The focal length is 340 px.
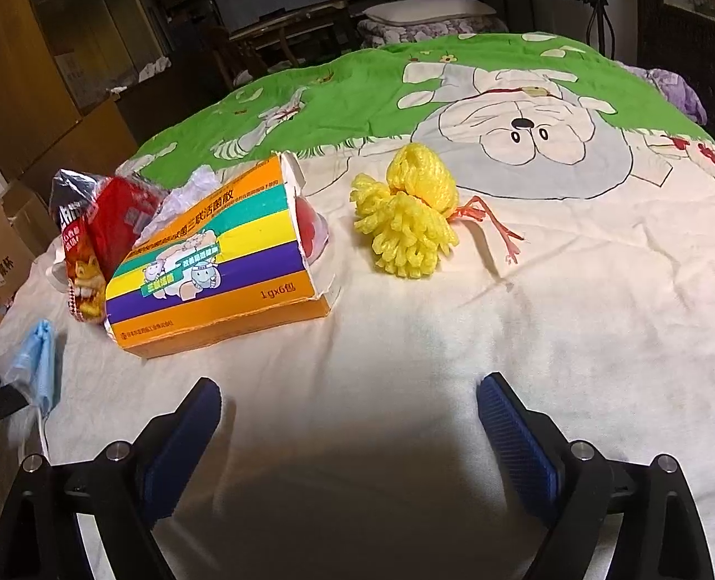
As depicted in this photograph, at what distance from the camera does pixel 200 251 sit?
0.417 ft

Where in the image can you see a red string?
[482,213]

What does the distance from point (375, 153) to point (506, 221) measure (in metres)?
0.116

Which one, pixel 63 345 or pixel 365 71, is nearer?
pixel 63 345

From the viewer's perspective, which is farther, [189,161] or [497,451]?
[189,161]

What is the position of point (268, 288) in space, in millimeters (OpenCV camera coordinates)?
(-34, -1, 127)

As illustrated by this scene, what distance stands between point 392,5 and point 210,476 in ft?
7.136

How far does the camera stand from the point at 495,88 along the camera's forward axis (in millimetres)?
278

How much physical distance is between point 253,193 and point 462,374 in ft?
0.342

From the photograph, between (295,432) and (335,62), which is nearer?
(295,432)

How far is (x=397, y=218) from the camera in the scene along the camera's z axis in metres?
0.137

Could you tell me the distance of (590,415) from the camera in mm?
89

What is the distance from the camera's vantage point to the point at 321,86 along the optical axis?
376 millimetres

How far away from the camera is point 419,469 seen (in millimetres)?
95

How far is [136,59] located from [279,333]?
1.724 m

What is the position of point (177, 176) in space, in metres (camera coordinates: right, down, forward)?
(-0.202, -0.129, 0.333)

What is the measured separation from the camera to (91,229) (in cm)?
16.3

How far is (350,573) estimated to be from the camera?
77 millimetres
